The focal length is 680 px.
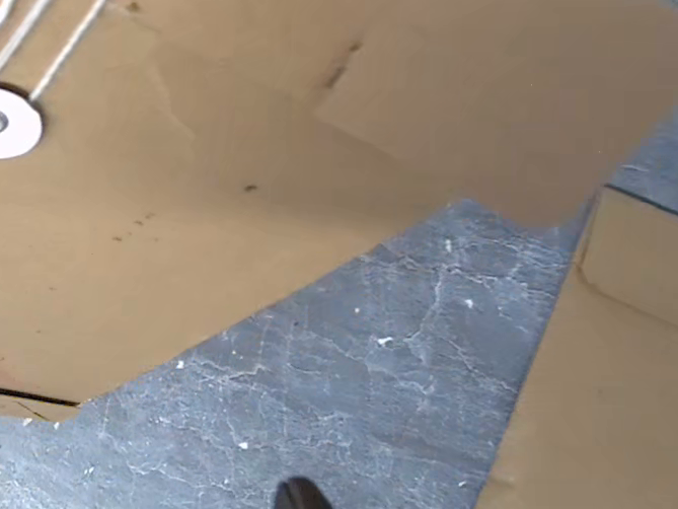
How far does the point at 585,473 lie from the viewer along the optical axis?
0.41m

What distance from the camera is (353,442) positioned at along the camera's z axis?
41.0 cm

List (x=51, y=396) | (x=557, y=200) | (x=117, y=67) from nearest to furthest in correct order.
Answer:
(x=117, y=67), (x=557, y=200), (x=51, y=396)

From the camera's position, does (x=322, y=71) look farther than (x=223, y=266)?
No

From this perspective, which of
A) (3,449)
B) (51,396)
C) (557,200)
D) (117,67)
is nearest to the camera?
(117,67)

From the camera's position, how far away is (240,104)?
0.471 feet

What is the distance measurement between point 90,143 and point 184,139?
2.1 cm

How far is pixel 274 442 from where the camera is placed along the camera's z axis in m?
0.41

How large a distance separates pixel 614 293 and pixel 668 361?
3.6cm

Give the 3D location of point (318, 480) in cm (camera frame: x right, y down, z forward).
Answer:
(-1.6, 11.3, 40.7)

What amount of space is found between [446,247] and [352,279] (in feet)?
0.17

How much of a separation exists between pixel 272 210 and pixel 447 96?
4.8cm

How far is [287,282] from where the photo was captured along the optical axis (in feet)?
0.65

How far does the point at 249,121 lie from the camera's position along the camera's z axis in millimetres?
148

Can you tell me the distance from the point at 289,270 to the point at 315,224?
0.062ft

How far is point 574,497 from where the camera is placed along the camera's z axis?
1.356ft

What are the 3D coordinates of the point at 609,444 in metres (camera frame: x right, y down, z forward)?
(0.120, 0.083, 0.416)

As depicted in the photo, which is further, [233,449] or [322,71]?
[233,449]

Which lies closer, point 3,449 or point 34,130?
point 34,130

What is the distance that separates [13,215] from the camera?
0.517 feet

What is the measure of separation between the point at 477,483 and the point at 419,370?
57 millimetres

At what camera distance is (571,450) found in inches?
16.33

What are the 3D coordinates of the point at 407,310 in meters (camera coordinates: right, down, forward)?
(0.032, 0.027, 0.418)
